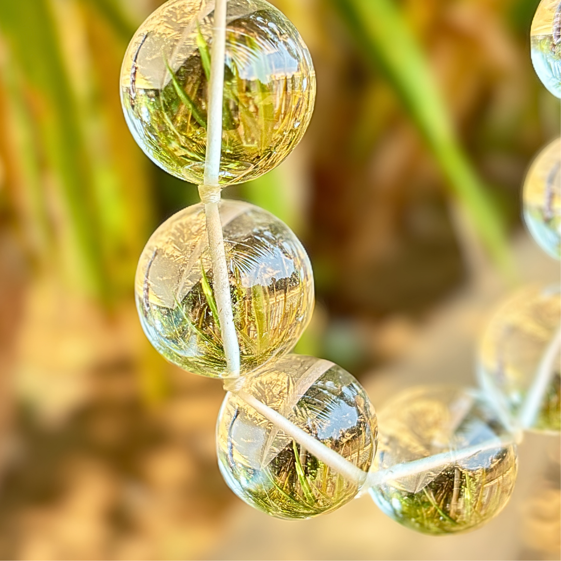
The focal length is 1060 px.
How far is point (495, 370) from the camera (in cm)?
9.2
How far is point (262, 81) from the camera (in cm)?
6.5
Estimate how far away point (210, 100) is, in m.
0.06
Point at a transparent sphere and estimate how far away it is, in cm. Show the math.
Pixel: (251, 288)
Endpoints: (136, 303), (311, 274)
Size in pixels = sqrt((311 - 136)**2 + (303 - 274)**2) = 177 px
Actual size ~ 1.2 cm
Distance = focal length * actual size / size in pixels = 1060 * 1.2 / 177 = 7.2 cm
